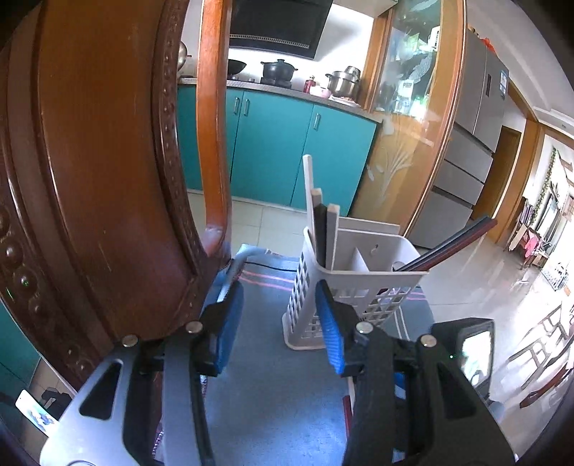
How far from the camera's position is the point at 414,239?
143.7 cm

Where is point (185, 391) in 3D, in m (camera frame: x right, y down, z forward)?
(-0.025, 0.044, 0.045)

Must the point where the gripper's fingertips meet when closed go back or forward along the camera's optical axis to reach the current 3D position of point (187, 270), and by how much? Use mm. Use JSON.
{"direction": "forward", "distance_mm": 71}

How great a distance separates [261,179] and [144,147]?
1.30 m

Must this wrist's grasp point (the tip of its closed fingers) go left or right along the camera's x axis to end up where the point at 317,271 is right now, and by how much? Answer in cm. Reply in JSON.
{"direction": "right", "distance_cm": 3.4}

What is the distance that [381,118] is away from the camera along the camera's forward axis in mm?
1148

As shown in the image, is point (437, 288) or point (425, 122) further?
point (437, 288)

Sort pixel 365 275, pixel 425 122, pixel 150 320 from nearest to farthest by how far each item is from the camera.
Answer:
pixel 150 320
pixel 365 275
pixel 425 122

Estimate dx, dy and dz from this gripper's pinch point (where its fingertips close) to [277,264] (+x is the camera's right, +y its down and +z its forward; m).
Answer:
(0.002, 0.018, 0.233)

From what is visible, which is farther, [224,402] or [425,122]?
[425,122]

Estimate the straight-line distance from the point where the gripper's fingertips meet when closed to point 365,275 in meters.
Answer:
0.09

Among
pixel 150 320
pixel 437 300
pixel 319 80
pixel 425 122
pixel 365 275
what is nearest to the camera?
pixel 150 320

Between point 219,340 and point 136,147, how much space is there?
12.7cm

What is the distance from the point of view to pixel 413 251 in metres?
0.23

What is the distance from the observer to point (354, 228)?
9.47 inches

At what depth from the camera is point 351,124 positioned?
117.6 cm

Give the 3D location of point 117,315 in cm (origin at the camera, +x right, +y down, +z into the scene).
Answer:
(-10.5, 5.5, 11.0)

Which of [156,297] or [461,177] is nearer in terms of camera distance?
[156,297]

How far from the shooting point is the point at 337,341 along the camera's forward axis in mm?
74

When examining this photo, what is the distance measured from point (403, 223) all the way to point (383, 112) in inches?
31.65

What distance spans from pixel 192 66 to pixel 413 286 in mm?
1873

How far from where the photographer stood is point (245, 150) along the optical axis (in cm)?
127.7

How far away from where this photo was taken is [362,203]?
1.36 m

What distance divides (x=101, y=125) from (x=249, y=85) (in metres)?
1.24

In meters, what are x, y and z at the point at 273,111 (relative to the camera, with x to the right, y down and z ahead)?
(-0.020, -0.702, 1.148)

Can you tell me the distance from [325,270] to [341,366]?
0.11 m

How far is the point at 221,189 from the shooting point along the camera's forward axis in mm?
273
